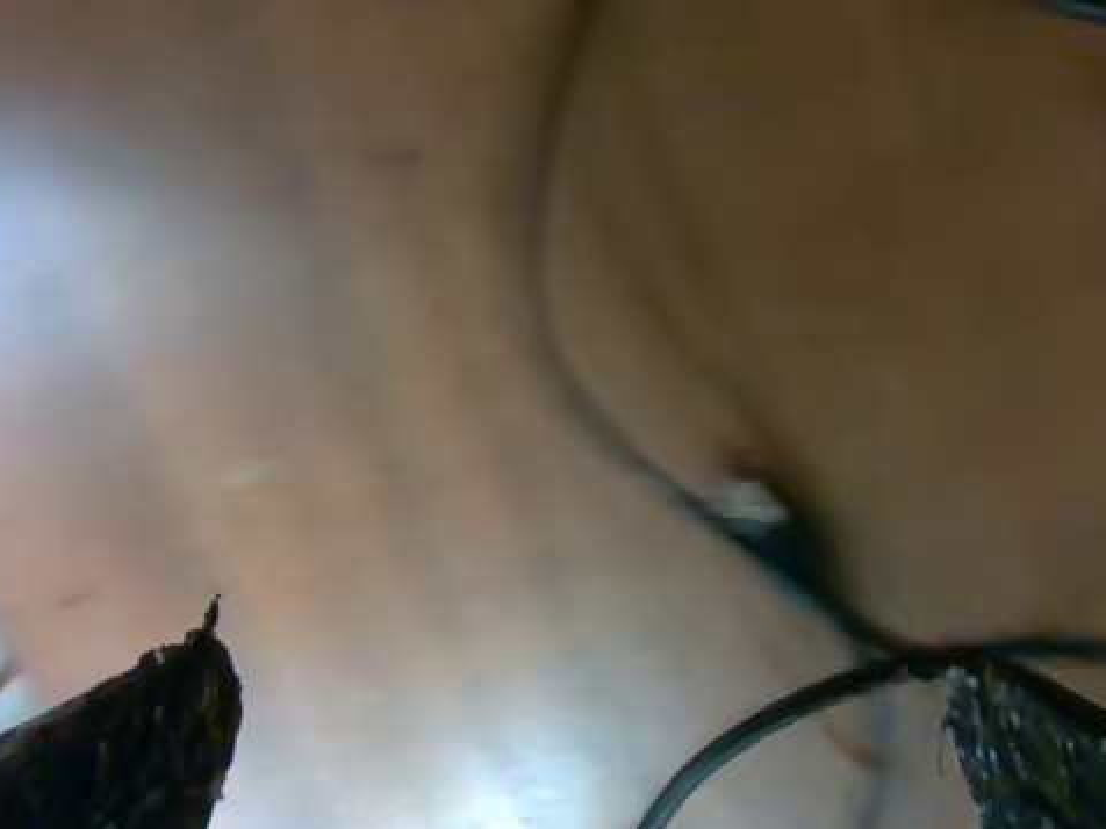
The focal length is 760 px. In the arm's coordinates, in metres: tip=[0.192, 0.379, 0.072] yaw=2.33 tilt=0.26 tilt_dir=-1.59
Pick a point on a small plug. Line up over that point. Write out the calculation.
Small plug: pixel (763, 512)
Going straight down, the gripper lands at: (677, 471)
Gap right in the image ≈ 0.019 m
Gap up in the image ≈ -0.009 m
Image right, in the arm's axes = (cos(yaw), sin(yaw)) = (cos(2.33), sin(2.33)) = (-0.688, 0.725)
Image up, in the arm's axes = (-sin(yaw), cos(yaw)) = (-0.725, -0.688)
Move = gap right × image right + gap up × image up = 0.019 × (-0.688, 0.725) + (-0.009) × (-0.725, -0.688) = (-0.007, 0.020) m
Target = tip + move = (0.192, 0.379) + (-0.007, 0.020) = (0.185, 0.399) m
Distance to move = √((-0.007)² + 0.020²) = 0.021 m
Already lined up (within 0.02 m)? 0.021 ≥ 0.02, so no
